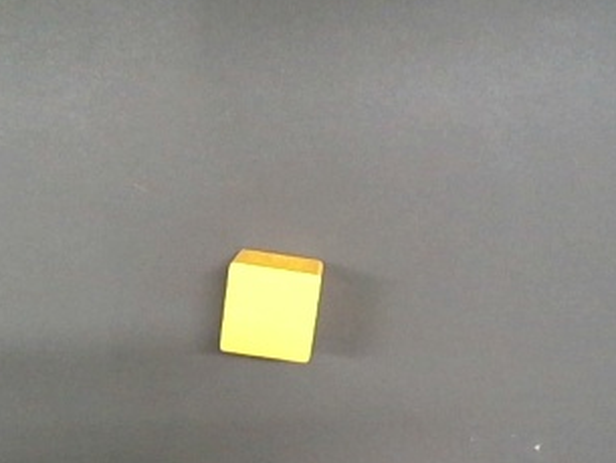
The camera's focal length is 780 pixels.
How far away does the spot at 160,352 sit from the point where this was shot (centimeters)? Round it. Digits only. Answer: 48
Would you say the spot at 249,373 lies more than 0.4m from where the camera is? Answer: Yes
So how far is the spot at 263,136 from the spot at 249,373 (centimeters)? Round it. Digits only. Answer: 14
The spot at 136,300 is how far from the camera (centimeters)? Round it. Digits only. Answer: 47
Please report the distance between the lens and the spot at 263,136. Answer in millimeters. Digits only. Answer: 461
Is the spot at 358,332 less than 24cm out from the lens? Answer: No
